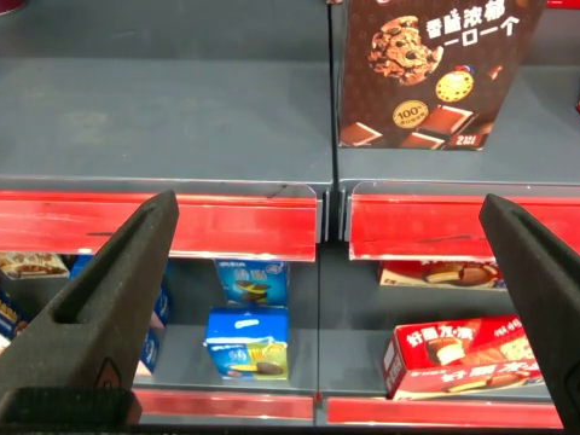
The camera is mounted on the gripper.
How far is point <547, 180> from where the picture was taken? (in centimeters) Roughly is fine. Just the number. 22
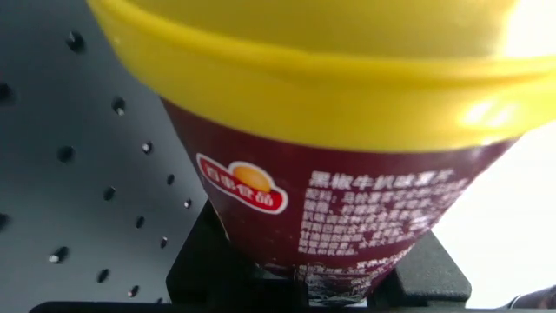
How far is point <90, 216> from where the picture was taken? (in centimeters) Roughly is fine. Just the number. 10
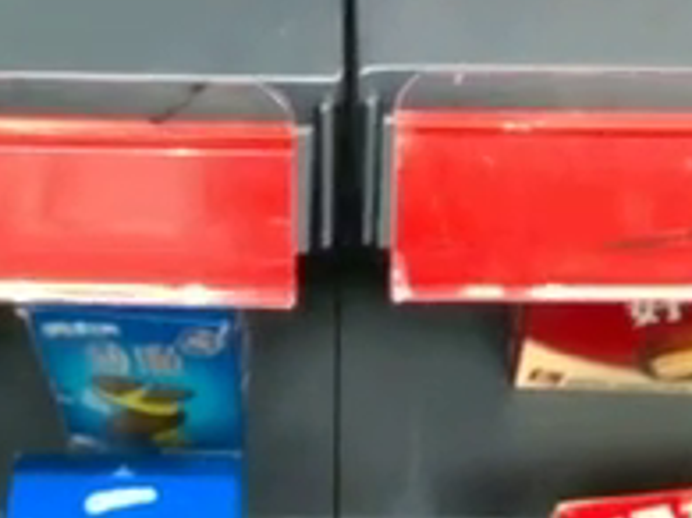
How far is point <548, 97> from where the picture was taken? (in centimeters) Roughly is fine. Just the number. 22
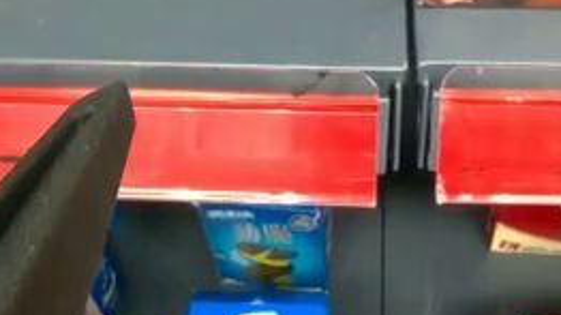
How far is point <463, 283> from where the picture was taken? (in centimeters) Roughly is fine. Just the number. 58
